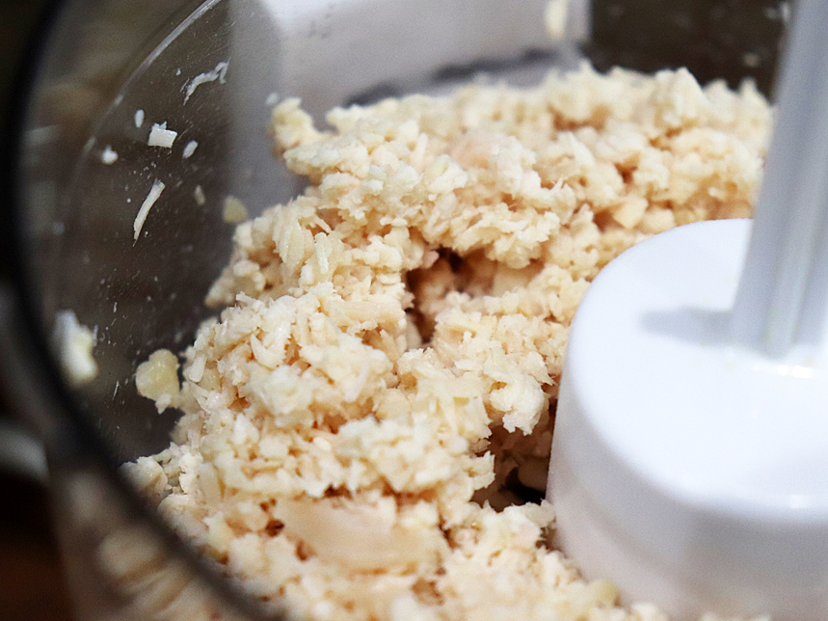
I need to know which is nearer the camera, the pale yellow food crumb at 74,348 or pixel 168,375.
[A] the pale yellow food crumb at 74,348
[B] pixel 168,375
A
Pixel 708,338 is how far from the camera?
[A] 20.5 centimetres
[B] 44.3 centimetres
A
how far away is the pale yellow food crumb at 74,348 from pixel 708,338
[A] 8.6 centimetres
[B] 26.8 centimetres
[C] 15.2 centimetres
A
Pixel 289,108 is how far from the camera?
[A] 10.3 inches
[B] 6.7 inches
A
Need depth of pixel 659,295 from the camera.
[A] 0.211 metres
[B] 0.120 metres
A
